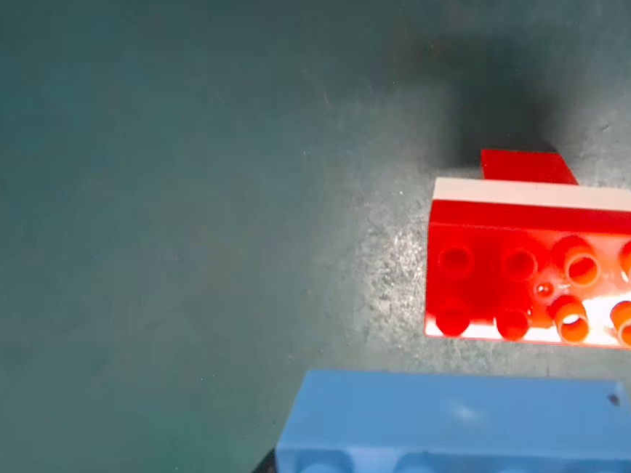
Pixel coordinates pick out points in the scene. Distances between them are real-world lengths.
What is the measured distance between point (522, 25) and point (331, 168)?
0.09m

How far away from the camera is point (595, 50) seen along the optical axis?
0.509 ft

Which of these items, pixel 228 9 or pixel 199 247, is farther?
pixel 199 247

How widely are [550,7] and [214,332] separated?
19.6 cm

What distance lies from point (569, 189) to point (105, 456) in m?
0.27

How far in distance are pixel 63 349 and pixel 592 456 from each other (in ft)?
0.86

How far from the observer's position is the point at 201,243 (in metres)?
0.23

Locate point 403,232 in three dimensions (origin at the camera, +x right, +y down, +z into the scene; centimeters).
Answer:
(3.7, -0.1, 20.5)

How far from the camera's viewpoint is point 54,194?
0.25 m

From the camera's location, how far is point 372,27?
0.585ft

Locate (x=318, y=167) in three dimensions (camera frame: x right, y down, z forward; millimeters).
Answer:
(3, -27, 205)

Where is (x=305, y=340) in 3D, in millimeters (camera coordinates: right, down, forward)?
(-2, 45, 239)

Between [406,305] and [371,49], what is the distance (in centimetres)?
10.3

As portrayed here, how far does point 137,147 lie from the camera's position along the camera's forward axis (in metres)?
0.23

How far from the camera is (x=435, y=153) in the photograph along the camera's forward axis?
18.8 cm

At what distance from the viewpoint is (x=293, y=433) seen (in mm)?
85

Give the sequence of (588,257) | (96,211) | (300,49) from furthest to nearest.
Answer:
(96,211)
(300,49)
(588,257)

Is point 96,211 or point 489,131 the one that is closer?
point 489,131

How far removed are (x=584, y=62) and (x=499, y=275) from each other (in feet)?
0.31

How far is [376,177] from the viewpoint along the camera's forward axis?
0.654 ft

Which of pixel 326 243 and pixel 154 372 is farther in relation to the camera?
pixel 154 372

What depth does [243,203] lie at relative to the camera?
221 mm

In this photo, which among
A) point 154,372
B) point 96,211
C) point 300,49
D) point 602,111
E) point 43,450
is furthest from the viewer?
point 43,450
